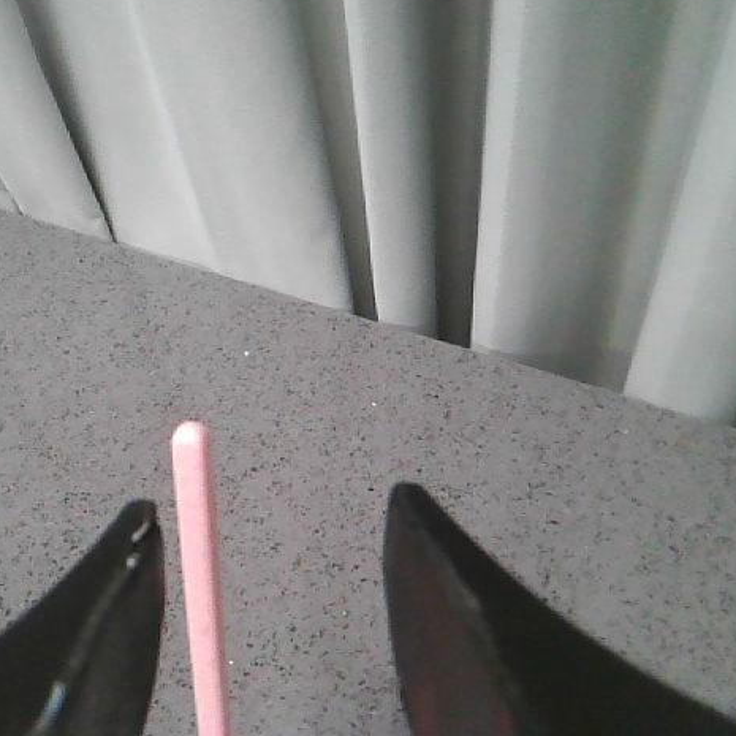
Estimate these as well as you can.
### find the forward offset of the pale pink chopstick at (189, 443) from the fingertips along the approach axis
Use cm. Round it. Write numbers in words.
Four centimetres.

### If I wanted my jaws lined up with the pale pink chopstick at (189, 443), how far would I slide sideways? Use cm. Round it. Write numbers in words.
Left: two centimetres.

